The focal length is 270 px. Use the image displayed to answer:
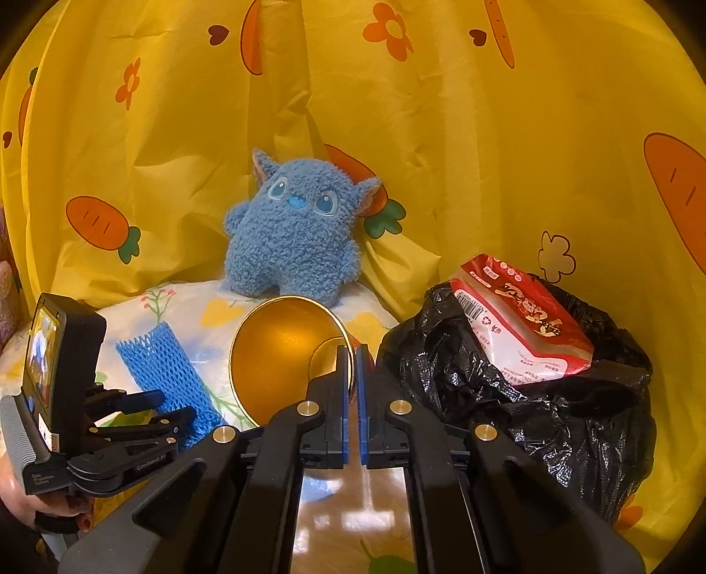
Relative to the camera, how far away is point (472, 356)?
18.5 cm

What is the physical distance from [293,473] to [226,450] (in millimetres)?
20

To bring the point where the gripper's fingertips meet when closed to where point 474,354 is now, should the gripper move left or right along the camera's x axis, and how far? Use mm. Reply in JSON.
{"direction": "right", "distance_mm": 91}

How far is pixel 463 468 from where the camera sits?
0.202 ft

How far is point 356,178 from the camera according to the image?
350 mm

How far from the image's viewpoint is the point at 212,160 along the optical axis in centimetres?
30.9

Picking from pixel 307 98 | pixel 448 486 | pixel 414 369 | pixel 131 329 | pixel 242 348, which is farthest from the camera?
pixel 307 98

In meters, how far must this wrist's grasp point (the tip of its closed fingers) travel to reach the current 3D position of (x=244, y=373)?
0.06

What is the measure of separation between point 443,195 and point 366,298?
0.18m

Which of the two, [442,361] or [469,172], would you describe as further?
[469,172]

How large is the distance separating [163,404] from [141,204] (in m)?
0.29

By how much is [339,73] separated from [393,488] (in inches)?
16.69

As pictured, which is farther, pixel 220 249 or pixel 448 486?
pixel 220 249

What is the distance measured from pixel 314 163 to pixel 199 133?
0.17m

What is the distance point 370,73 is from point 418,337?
294 millimetres

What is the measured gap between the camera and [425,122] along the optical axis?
0.920 ft

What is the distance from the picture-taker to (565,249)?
0.25 meters

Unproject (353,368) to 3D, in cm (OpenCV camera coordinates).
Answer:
(0.1, 3.3, 10.8)

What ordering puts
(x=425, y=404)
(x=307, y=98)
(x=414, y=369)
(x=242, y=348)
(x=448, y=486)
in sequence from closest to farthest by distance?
(x=448, y=486) → (x=242, y=348) → (x=425, y=404) → (x=414, y=369) → (x=307, y=98)

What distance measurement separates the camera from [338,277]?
1.174 ft

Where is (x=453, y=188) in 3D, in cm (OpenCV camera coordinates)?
(13.6, -13.4, 33.0)

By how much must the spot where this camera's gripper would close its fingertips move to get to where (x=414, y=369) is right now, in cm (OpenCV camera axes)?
(4.9, 2.8, 7.6)

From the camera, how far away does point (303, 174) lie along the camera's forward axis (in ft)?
1.06

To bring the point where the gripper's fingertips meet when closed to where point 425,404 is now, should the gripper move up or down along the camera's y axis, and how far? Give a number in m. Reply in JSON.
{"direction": "down", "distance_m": 0.049}

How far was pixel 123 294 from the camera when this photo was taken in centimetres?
34.4

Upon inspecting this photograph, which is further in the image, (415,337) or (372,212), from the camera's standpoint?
(372,212)

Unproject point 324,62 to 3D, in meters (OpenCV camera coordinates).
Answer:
(-0.034, -0.286, 0.254)
